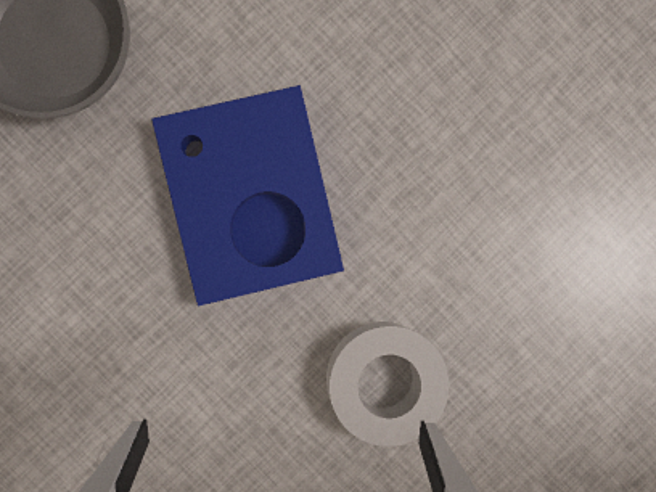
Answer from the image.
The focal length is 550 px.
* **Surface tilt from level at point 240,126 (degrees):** 0°
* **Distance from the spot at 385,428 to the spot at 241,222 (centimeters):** 12.7cm
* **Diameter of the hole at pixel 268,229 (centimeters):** 3.8cm
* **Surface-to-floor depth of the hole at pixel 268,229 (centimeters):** 1.3cm
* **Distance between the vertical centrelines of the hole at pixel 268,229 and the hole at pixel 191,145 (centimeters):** 5.5cm
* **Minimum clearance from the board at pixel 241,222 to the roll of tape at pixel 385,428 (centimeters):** 3.2cm
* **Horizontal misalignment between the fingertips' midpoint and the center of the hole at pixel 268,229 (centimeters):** 5.9cm
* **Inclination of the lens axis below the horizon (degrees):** 85°
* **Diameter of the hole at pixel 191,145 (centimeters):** 1.1cm
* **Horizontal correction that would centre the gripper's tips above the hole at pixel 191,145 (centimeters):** 10.8cm
